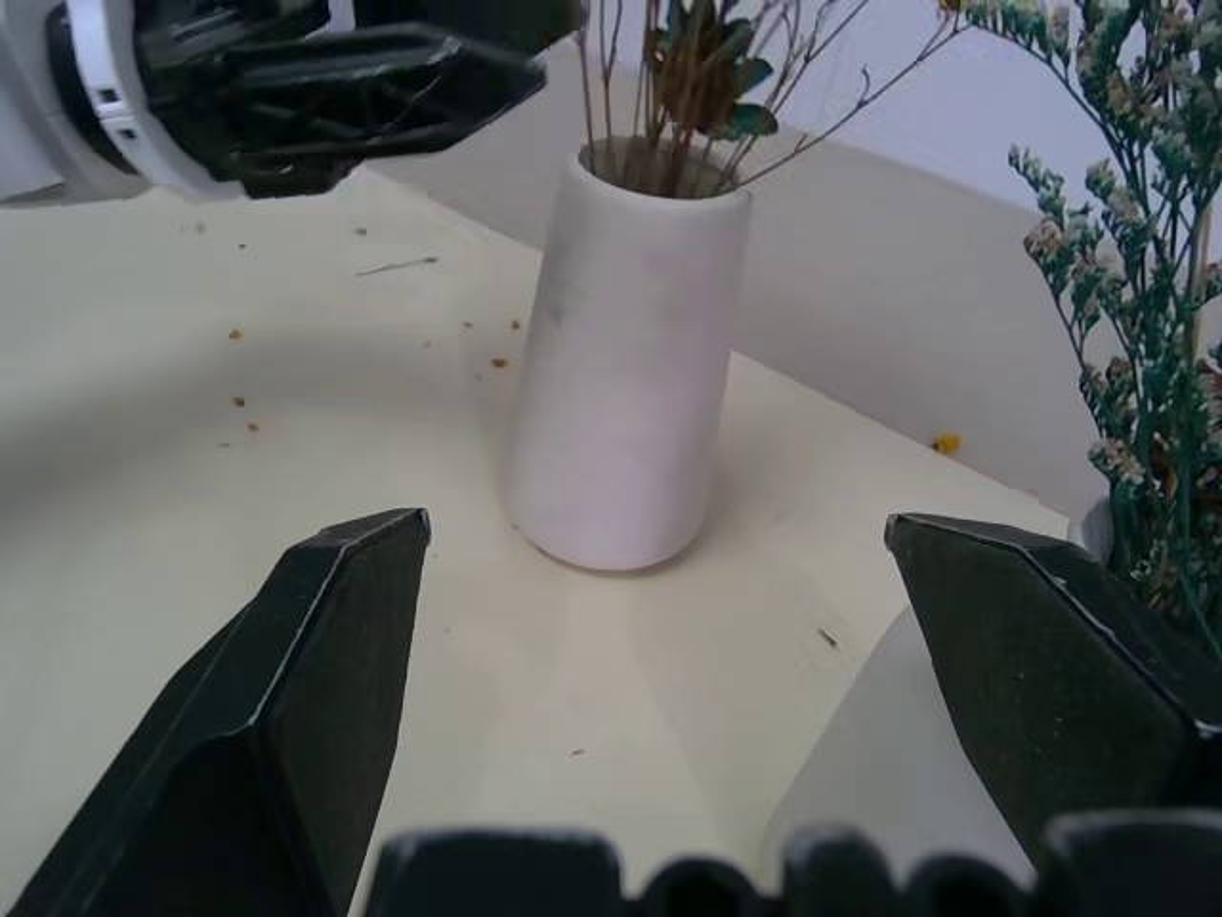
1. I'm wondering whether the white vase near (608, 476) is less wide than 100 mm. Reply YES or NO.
YES.
